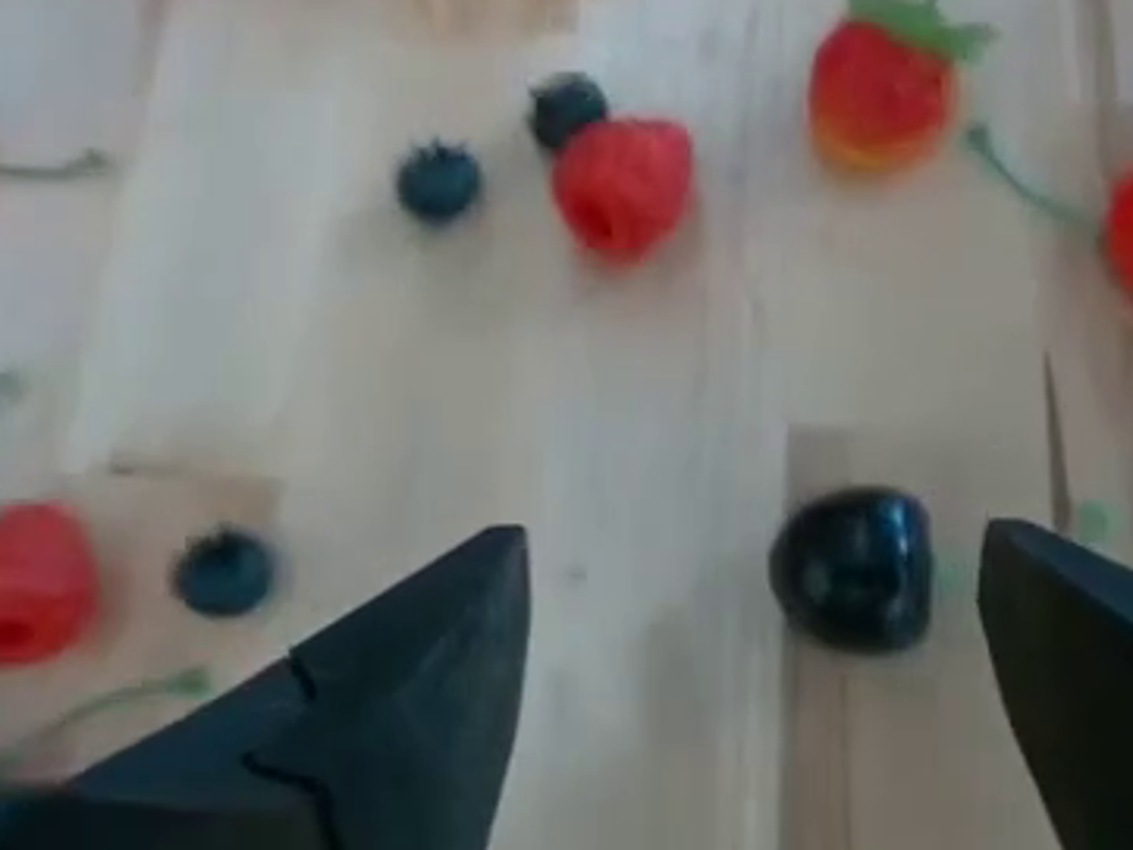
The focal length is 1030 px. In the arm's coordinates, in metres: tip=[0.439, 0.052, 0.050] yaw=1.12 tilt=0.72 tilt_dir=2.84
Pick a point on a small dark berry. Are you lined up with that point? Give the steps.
Small dark berry: at (852, 566)
Going straight down, the gripper lands at: (794, 642)
Gap right in the image ≈ 0.009 m
Gap up in the image ≈ 0.010 m
Image right, in the arm's axes = (cos(yaw), sin(yaw)) = (cos(1.12), sin(1.12)) = (0.436, 0.900)
Image up, in the arm's axes = (-sin(yaw), cos(yaw)) = (-0.900, 0.436)
Move = gap right × image right + gap up × image up = 0.009 × (0.436, 0.900) + 0.010 × (-0.900, 0.436) = (-0.005, 0.012) m
New position = tip + move = (0.439, 0.052) + (-0.005, 0.012) = (0.434, 0.064) m
Length of the move = √((-0.005)² + 0.012²) = 0.013 m
Lined up (within 0.02 m)? 0.013 < 0.02, so yes
